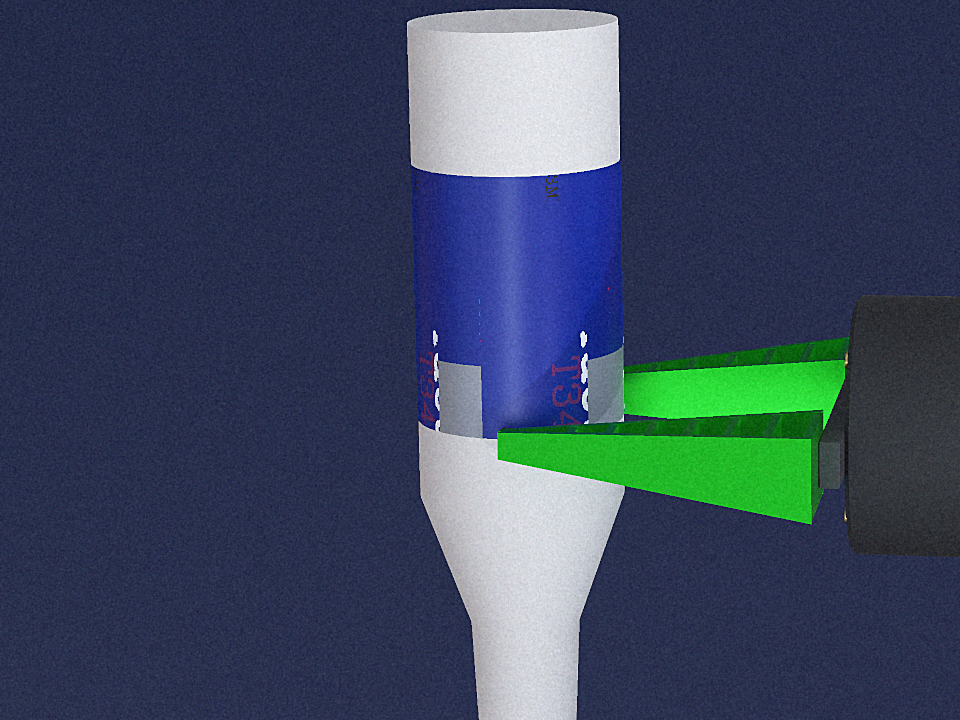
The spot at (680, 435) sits eighty-eight centimetres from the camera.
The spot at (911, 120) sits one hundred ninety-nine centimetres from the camera.
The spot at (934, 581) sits one hundred seventy-eight centimetres from the camera.
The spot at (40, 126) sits two hundred one centimetres from the camera.
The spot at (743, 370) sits ninety-six centimetres from the camera.
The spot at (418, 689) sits one hundred seventy-five centimetres from the camera.
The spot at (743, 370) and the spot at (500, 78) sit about thirteen centimetres from each other.
